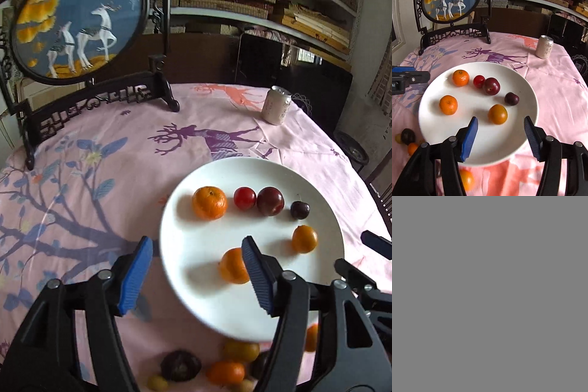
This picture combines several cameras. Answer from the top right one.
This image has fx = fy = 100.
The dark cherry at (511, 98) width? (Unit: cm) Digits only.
3

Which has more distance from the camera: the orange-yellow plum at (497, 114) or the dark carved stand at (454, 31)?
dark carved stand

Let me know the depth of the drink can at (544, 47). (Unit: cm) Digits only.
36

